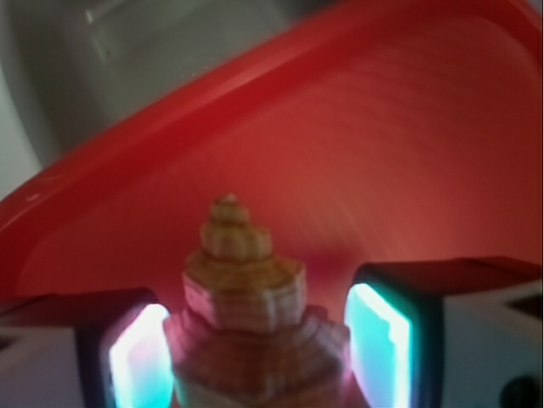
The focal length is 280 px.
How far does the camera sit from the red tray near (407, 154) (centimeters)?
The camera is 10.2cm from the red tray near (407, 154).
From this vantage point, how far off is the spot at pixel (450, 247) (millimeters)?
99mm or so.
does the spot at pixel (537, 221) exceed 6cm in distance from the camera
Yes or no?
Yes.
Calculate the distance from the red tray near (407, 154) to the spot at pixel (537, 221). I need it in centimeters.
6.0cm or so.
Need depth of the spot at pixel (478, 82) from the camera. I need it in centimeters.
It's roughly 10.2cm from the lens.
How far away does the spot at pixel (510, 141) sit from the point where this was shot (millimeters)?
About 101mm from the camera.
